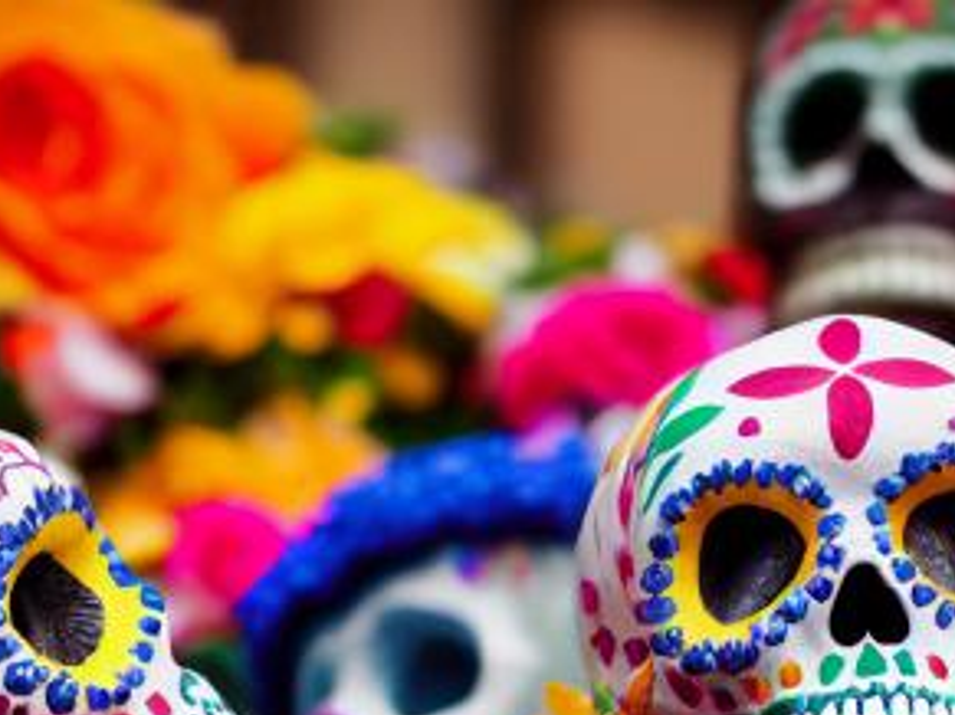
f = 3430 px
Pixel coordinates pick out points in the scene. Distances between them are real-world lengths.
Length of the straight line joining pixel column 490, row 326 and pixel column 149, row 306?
around 11.3 cm
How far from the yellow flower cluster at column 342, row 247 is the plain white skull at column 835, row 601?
around 41.7 cm
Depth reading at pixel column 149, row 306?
around 102.3 cm
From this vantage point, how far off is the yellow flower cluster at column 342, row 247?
around 105.1 cm
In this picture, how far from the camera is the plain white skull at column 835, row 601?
around 66.5 cm
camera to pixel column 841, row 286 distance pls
around 96.4 cm
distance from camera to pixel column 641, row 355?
around 99.9 cm
